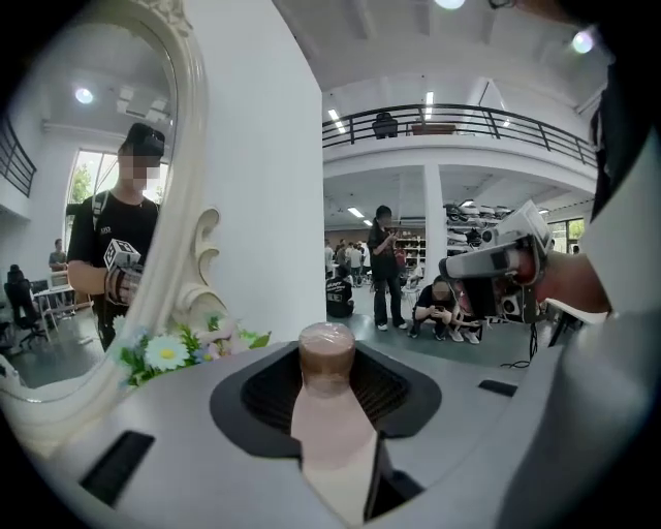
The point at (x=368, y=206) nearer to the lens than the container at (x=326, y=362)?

no

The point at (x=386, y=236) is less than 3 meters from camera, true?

yes

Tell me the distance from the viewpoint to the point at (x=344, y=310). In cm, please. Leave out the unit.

250.3

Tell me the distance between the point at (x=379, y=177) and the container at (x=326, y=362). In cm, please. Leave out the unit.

320.3

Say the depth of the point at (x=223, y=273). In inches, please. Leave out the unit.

10.7

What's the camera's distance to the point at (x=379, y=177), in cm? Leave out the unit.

262.0

